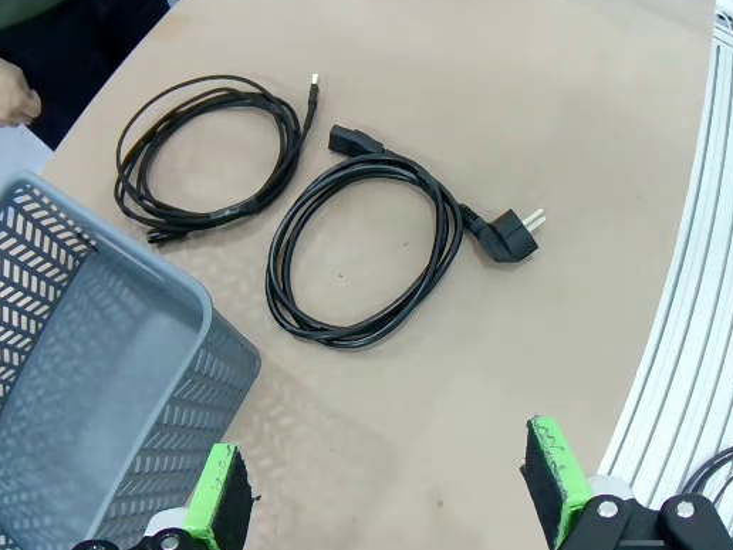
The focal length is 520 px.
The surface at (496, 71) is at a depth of 447 millimeters.
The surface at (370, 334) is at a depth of 373 millimeters.
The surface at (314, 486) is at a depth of 350 millimeters.
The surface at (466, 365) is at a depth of 367 millimeters.
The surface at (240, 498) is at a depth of 118 millimeters.
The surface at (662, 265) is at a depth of 375 millimeters.
